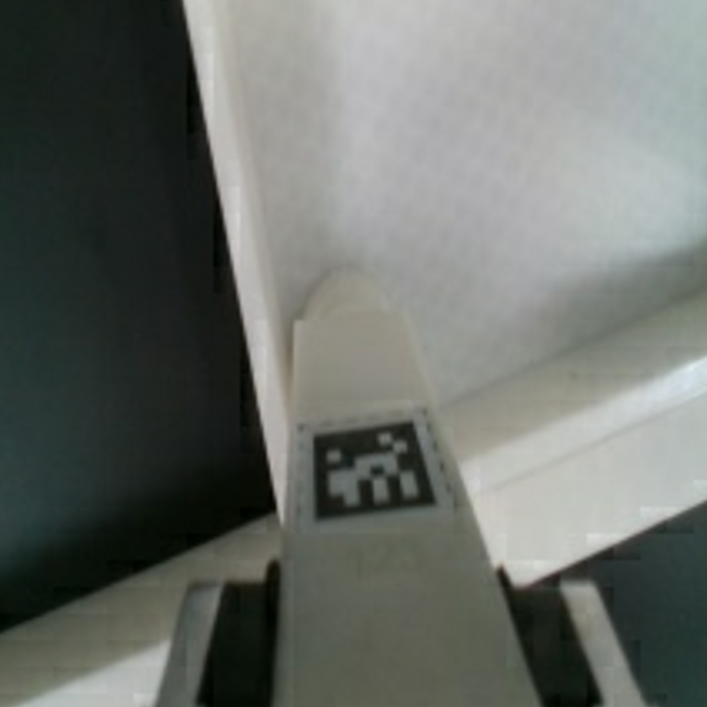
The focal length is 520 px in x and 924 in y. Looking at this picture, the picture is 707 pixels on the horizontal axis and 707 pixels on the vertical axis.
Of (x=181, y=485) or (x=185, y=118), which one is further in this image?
(x=181, y=485)

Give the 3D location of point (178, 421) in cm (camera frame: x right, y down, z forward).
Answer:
(-5.8, 1.3, 17.5)

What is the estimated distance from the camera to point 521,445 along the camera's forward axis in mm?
157

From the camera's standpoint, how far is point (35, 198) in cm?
16.0

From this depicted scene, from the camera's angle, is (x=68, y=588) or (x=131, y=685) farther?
(x=68, y=588)

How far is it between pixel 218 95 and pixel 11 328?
0.286 feet

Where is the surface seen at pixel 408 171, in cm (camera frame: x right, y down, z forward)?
(1.7, -3.2, 16.5)

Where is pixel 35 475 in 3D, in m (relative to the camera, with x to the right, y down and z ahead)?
(-0.105, 0.023, 0.175)

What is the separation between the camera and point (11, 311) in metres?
0.17

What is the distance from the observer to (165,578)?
0.17 meters

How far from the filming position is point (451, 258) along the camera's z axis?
0.17 meters

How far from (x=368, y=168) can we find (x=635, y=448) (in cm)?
9.3

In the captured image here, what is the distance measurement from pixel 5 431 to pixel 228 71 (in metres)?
0.10

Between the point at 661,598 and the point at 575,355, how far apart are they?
0.230ft

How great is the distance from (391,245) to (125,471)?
3.87 inches

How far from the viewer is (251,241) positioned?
140 mm

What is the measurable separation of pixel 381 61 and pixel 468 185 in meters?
0.04

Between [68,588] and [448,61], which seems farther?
[68,588]

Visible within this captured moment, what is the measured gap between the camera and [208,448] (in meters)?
0.18

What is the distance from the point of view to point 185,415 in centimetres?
17.5

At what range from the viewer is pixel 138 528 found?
0.18 meters
